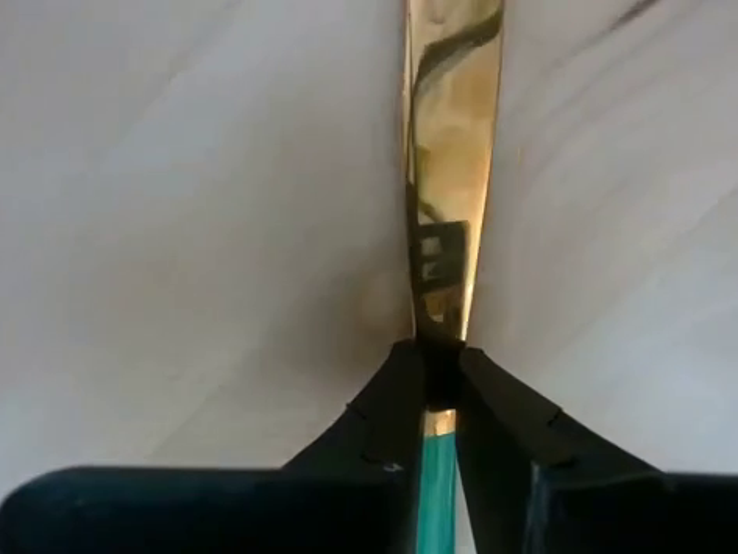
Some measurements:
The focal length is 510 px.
The Euclidean distance from the point at (85, 209) to the gold-bladed knife at (451, 169) measures 2.6 in.
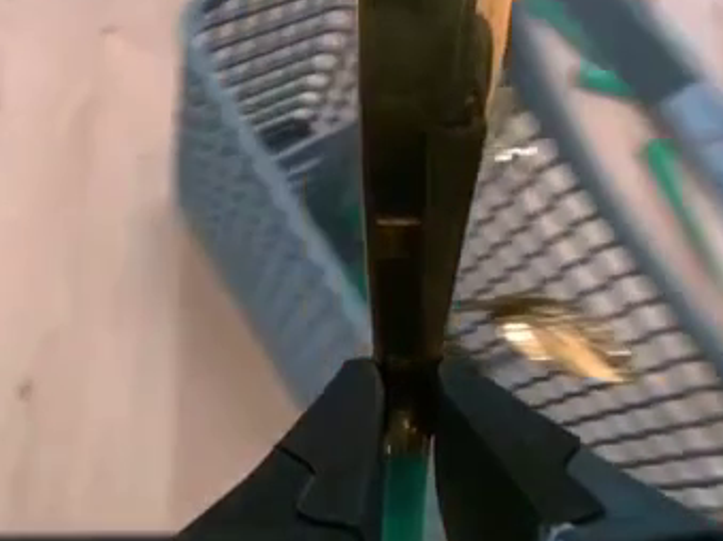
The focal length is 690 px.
The Euclidean distance from the point at (274, 335) to the caddy at (555, 265) measures 4.8 in.
